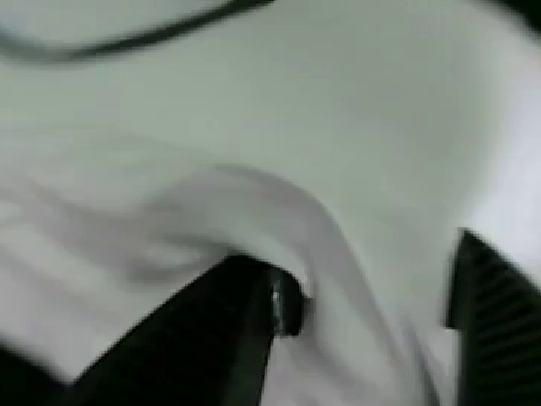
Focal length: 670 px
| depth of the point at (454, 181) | 0.138 metres. |
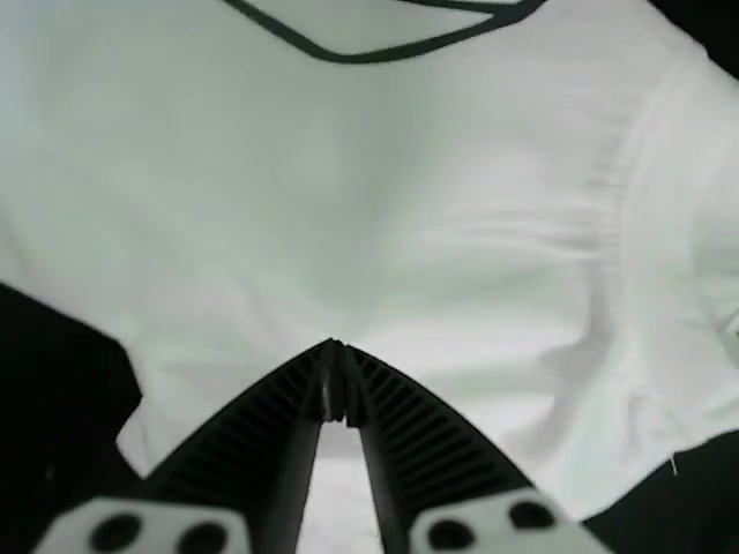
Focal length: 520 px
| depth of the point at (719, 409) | 0.178 metres. |
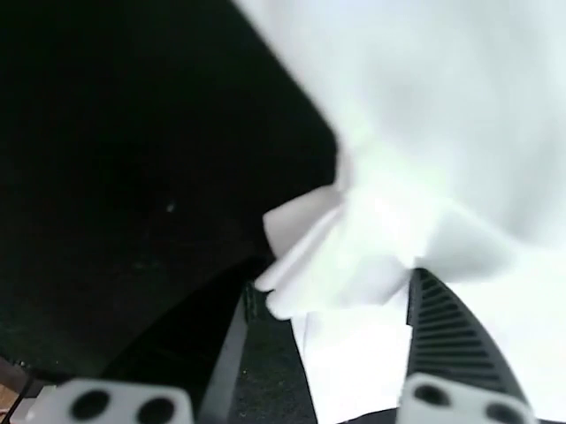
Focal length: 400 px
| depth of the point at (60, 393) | 0.075 metres. |
